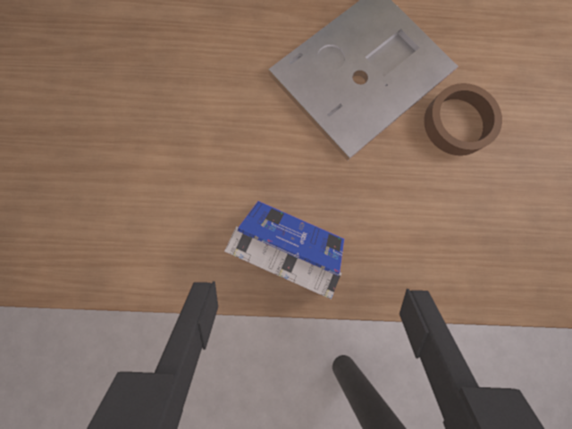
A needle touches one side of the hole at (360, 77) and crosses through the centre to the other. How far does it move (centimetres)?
2.3 centimetres.

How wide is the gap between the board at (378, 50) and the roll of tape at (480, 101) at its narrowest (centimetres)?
1.2 centimetres.

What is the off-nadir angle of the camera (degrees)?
9 degrees.

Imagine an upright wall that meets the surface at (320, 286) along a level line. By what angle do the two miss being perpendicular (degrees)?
0 degrees.

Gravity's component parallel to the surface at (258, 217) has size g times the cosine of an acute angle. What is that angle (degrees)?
41 degrees.

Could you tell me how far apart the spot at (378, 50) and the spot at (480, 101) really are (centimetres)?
16.2 centimetres.

